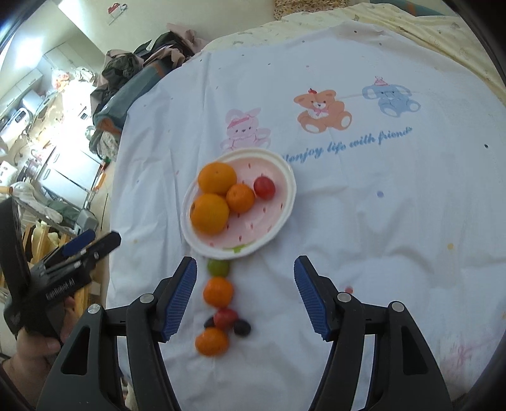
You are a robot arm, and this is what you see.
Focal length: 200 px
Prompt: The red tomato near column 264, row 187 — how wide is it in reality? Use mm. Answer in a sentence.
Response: For the red tomato near column 264, row 187, the width is 36 mm.

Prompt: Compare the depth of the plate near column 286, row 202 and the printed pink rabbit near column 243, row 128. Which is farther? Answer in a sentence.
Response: Of the plate near column 286, row 202 and the printed pink rabbit near column 243, row 128, the one with the larger depth is the printed pink rabbit.

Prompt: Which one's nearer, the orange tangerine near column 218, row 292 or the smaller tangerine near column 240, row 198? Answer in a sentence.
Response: Of the smaller tangerine near column 240, row 198 and the orange tangerine near column 218, row 292, the one nearer the lens is the orange tangerine.

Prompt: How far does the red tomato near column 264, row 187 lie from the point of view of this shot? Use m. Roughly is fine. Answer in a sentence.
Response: The depth of the red tomato near column 264, row 187 is 0.29 m.

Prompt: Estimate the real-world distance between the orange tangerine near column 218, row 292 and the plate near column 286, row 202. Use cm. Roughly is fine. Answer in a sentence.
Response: The orange tangerine near column 218, row 292 and the plate near column 286, row 202 sit about 15 cm from each other.

